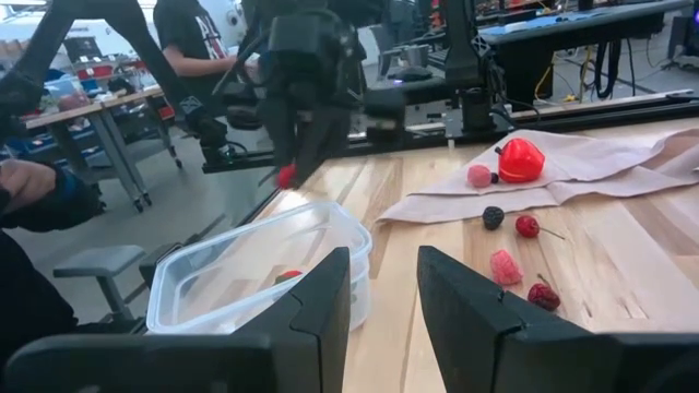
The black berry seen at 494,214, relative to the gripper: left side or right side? right
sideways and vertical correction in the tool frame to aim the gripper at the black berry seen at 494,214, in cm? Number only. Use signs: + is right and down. (15.6, 10.7)
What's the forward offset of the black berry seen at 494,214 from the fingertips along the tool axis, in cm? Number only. 28.3
